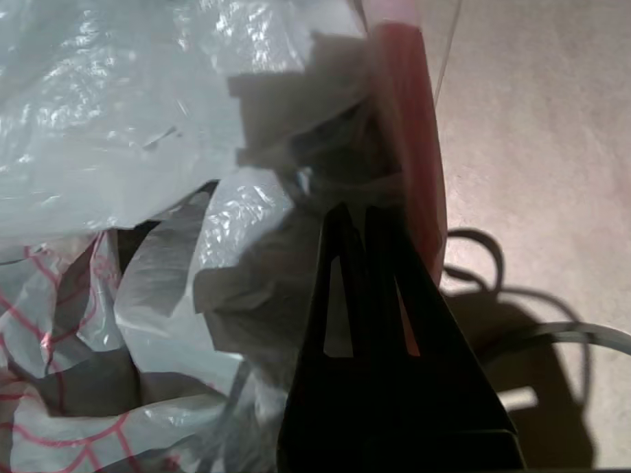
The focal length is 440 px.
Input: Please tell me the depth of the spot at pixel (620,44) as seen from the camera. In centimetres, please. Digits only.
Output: 35.8
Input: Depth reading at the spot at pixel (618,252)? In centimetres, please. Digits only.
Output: 36.9
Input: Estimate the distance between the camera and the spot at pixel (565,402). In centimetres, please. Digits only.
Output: 38.6
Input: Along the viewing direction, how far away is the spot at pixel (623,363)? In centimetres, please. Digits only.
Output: 37.5
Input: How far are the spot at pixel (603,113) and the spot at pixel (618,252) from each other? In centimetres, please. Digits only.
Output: 11.9
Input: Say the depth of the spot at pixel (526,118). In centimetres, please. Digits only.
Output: 37.2
